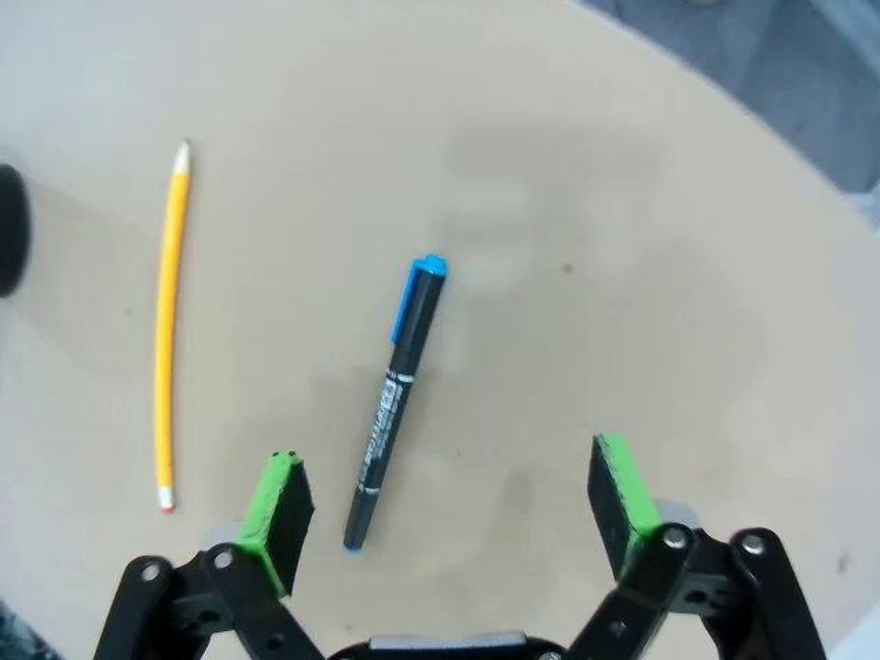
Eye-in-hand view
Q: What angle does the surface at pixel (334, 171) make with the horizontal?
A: 0°
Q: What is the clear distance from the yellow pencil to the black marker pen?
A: 0.093 m
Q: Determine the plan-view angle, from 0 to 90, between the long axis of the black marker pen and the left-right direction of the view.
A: 73°
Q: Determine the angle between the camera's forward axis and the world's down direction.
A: 13°
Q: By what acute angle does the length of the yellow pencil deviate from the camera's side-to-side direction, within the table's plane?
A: 79°
